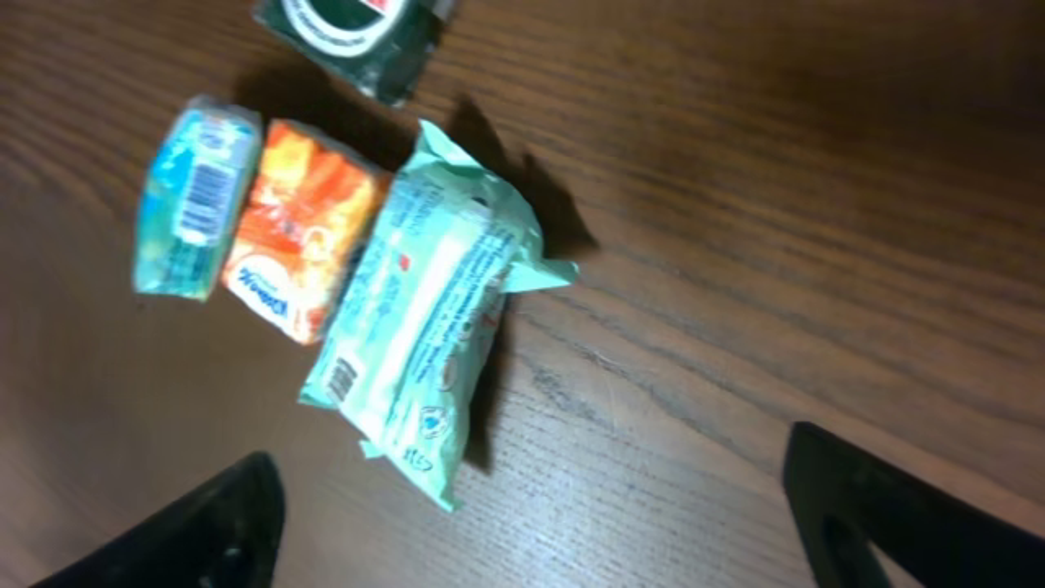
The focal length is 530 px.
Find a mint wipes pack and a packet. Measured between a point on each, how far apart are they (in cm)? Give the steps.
Mint wipes pack: at (451, 255), depth ≈ 17.4 cm
Packet: at (317, 195), depth ≈ 19.4 cm
Gap across the image ≈ 5.7 cm
Depth gap = 19.4 − 17.4 = 2.0 cm
Straight-line distance = √(gap across the image² + depth gap²) = √(5.7² + 2.0²) = 6.0 cm
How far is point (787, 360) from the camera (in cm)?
17.1
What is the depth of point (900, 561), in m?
0.07
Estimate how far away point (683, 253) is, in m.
0.18
